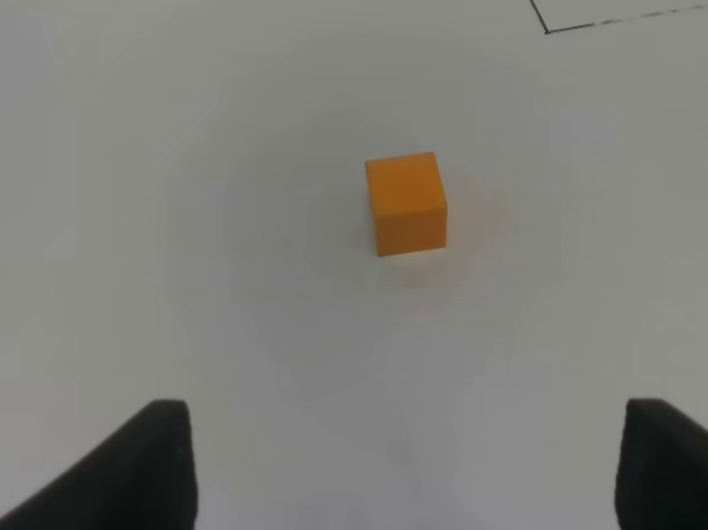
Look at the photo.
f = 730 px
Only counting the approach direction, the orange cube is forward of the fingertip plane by 250 millimetres.
